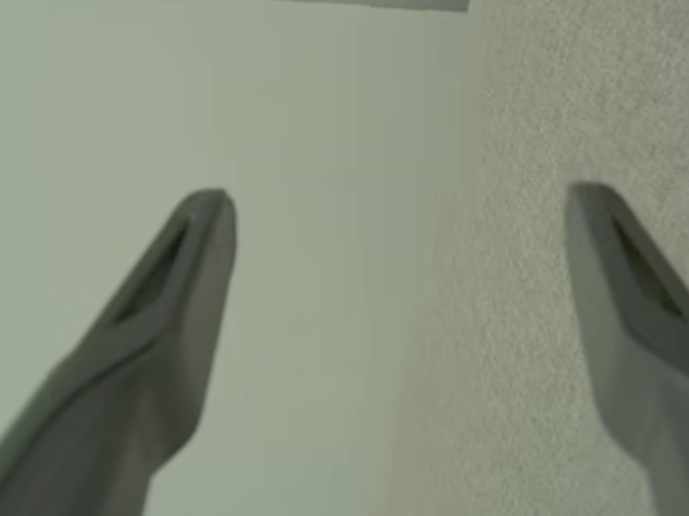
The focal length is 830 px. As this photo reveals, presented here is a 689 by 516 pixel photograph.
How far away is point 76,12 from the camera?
2.354ft

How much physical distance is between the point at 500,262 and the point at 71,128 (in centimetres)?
56.6

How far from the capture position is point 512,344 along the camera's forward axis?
33.1 cm

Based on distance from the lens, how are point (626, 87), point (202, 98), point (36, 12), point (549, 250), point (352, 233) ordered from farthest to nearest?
point (352, 233) > point (202, 98) > point (36, 12) > point (549, 250) > point (626, 87)

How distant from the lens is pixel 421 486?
0.486 meters

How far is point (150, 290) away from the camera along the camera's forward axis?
9.4cm

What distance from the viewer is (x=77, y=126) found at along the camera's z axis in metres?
0.790

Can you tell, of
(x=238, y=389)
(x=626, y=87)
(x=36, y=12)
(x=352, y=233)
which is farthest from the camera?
(x=238, y=389)

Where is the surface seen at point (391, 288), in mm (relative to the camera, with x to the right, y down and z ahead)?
(55, 34, 958)

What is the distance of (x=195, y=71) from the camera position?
763 millimetres

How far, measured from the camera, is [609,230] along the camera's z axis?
9.8 centimetres

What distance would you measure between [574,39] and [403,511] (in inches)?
13.75

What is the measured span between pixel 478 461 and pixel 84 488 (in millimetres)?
323

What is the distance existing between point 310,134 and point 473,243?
0.459 m

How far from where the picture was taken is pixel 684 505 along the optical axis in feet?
0.247

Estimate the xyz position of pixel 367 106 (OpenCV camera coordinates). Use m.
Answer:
(0.024, -0.149, 0.803)

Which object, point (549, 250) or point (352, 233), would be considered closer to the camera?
point (549, 250)

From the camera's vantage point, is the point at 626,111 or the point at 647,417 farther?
the point at 626,111

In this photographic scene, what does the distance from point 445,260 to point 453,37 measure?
389mm

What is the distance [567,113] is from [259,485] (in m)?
0.973

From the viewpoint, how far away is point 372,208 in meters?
0.883

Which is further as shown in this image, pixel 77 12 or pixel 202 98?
pixel 202 98

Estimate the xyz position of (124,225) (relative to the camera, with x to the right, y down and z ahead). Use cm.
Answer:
(-22.6, -3.5, 86.9)
